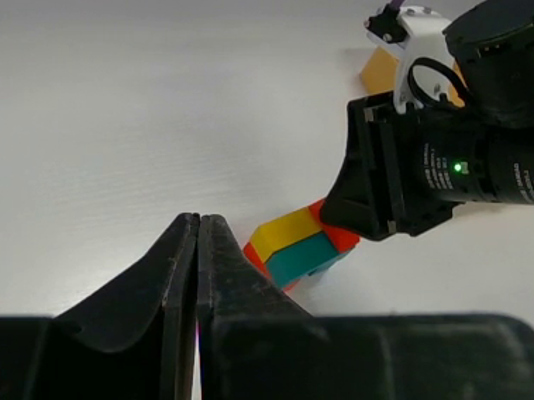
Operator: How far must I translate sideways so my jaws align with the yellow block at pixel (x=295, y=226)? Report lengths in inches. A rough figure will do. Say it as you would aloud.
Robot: right: three inches
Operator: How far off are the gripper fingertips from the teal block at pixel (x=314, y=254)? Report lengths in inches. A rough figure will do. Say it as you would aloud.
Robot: thirteen inches
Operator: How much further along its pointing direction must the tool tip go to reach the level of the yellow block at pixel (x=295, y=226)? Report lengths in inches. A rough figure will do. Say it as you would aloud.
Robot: seven inches
